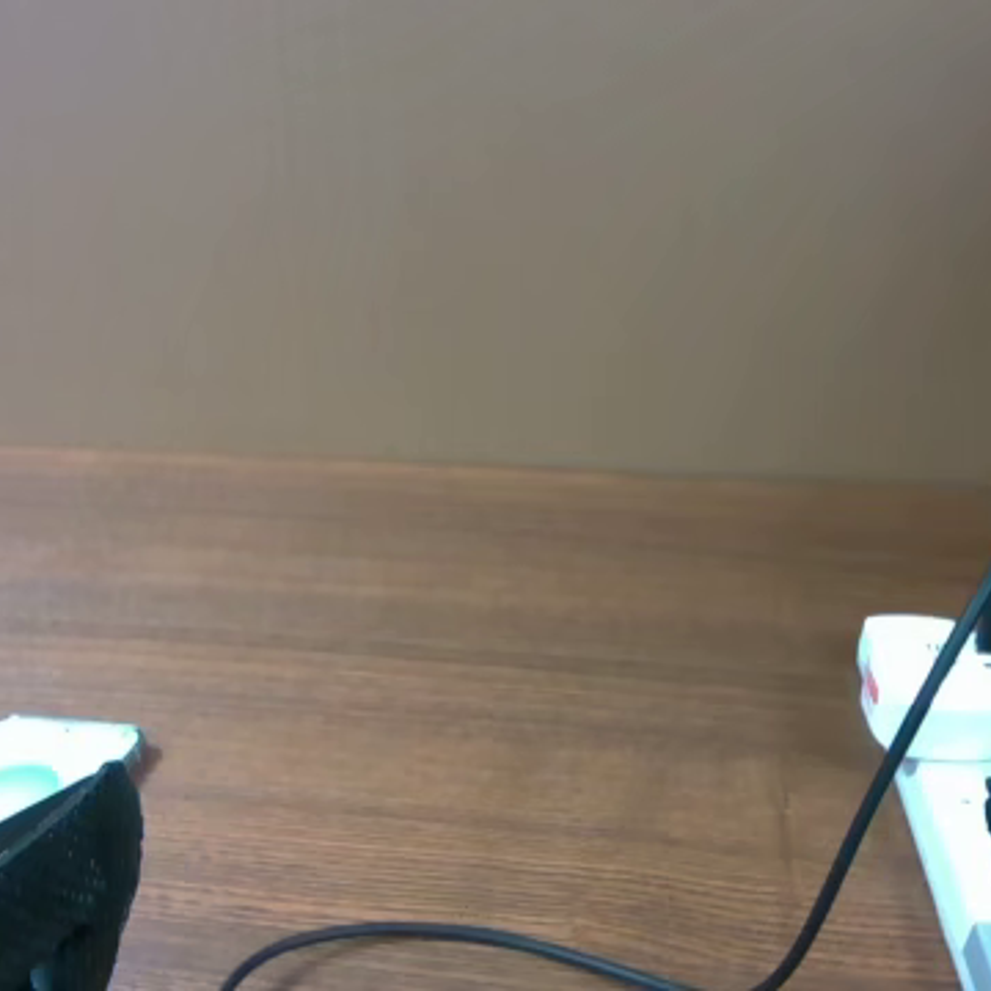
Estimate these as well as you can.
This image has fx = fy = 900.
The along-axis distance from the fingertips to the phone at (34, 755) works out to 8 inches.
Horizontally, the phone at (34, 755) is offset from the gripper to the left.
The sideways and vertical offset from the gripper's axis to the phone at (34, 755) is 9 inches left and 7 inches down.
